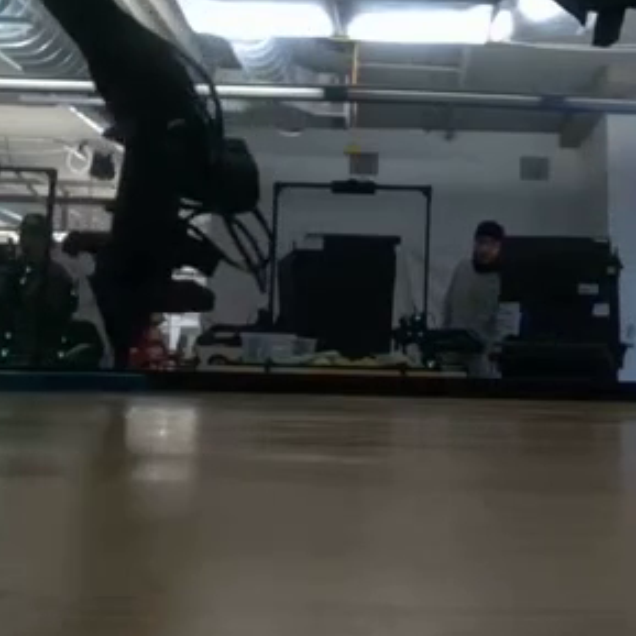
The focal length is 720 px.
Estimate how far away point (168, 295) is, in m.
0.61
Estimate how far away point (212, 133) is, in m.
0.67
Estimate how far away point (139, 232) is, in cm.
64.4
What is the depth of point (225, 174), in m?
0.69
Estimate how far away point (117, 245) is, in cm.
64.9
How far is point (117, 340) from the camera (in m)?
0.68
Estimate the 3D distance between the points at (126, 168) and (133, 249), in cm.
7.2
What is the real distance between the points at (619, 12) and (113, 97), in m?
0.44
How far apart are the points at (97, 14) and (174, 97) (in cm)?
8.7
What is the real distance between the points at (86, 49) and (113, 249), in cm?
17.5
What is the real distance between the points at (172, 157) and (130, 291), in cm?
13.0
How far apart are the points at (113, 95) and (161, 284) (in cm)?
17.9
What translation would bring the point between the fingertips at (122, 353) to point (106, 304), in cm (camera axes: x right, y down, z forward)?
-0.5, -4.8, -2.4
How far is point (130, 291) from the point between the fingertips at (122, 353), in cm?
7.6
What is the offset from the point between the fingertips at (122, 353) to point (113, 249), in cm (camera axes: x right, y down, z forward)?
1.1, -9.8, -4.8
